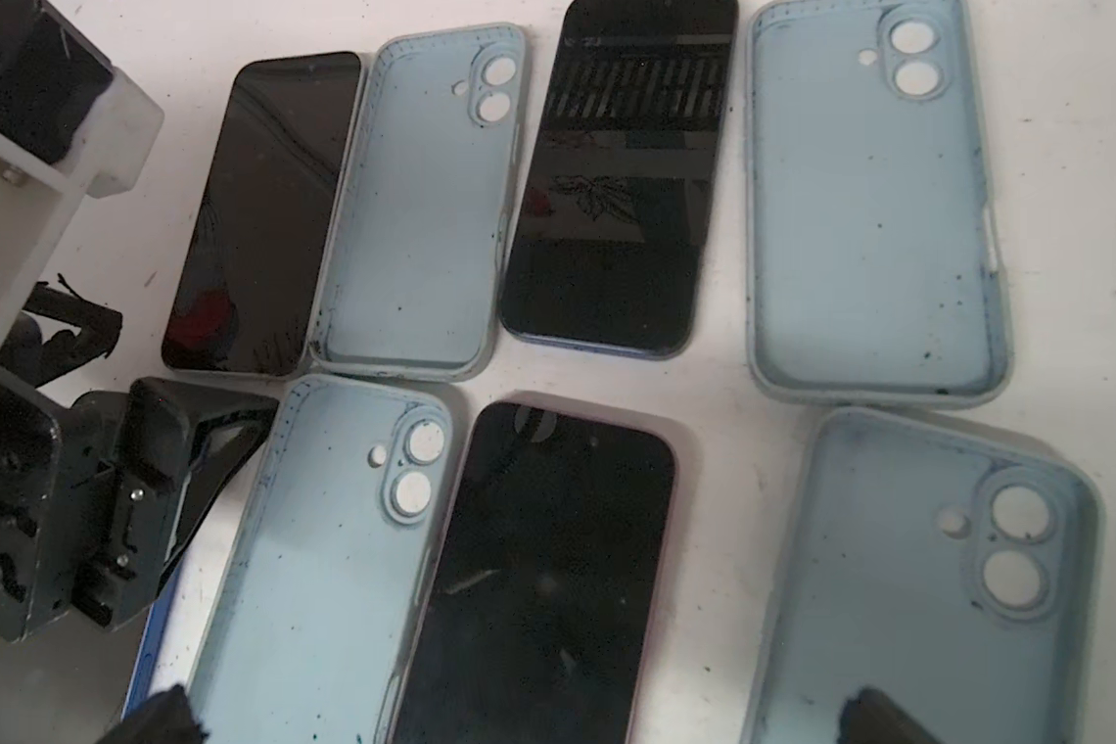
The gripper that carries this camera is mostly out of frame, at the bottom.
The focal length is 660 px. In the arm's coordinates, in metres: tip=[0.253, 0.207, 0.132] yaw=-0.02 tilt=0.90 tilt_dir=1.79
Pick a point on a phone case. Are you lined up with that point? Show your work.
Phone case: at (875, 280)
Spot straight below the gripper: (619, 678)
Offset right in the picture ≈ 0.093 m
Offset up in the picture ≈ 0.114 m
Picture right, in the arm's axes = (cos(yaw), sin(yaw)) = (cos(-0.02), sin(-0.02)) = (1.000, -0.020)
Picture up, in the arm's axes = (-sin(yaw), cos(yaw)) = (0.020, 1.000)
Move = offset right · picture right + offset up · picture up = 0.093 · (1.000, -0.020) + 0.114 · (0.020, 1.000) = (0.095, 0.112) m
Goal = tip + move = (0.253, 0.207) + (0.095, 0.112) = (0.348, 0.319) m
Distance to move = √(0.095² + 0.112²) = 0.147 m
Lined up (within 0.02 m)? 0.147 ≥ 0.02, so no
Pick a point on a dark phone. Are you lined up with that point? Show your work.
Dark phone: at (621, 178)
Spot straight below the gripper: (619, 678)
Offset right in the picture ≈ 0.012 m
Offset up in the picture ≈ 0.162 m
Picture right, in the arm's axes = (cos(yaw), sin(yaw)) = (cos(-0.02), sin(-0.02)) = (1.000, -0.020)
Picture up, in the arm's axes = (-sin(yaw), cos(yaw)) = (0.020, 1.000)
Move = offset right · picture right + offset up · picture up = 0.012 · (1.000, -0.020) + 0.162 · (0.020, 1.000) = (0.015, 0.162) m
Goal = tip + move = (0.253, 0.207) + (0.015, 0.162) = (0.268, 0.369) m
Distance to move = √(0.015² + 0.162²) = 0.163 m
Lined up (within 0.02 m)? 0.163 ≥ 0.02, so no
